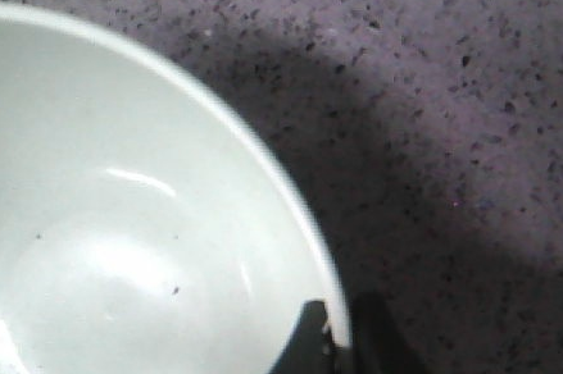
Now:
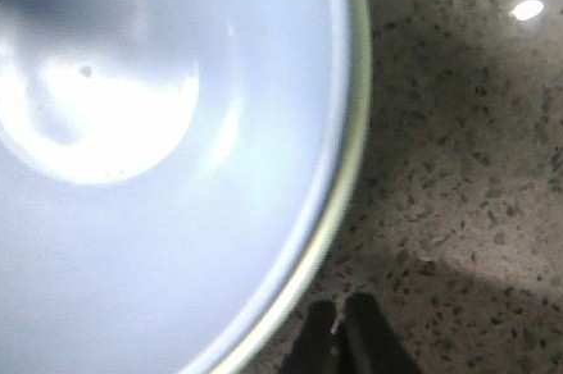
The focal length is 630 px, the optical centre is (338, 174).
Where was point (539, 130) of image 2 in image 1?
[498, 321]
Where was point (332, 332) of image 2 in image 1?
on the gripper
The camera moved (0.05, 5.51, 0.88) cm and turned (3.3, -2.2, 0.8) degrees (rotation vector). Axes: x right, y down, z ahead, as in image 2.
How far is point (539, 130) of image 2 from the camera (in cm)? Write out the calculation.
Same point in image 1: (498, 321)
Lens distortion: small
With the camera's turn undone = (498, 321) rotated by (-3.3, 2.2, -0.8) degrees = (529, 359)
Parallax in y = 359 - 130 = 229 px
Pixels from centre = 359 - 174 = 185 px
Depth = (focal length * move down - pixels from centre * move ahead) / parallax = (630 * 5.51 - 185 * 0.88) / 229 = (3471.3 - 162.8) / 229 = 3308.5 / 229 = 14.4 cm
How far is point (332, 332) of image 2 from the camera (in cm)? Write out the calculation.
Same point in image 1: it moves with the camera, so can't triangulate
Depth by eye: about 9.9 cm
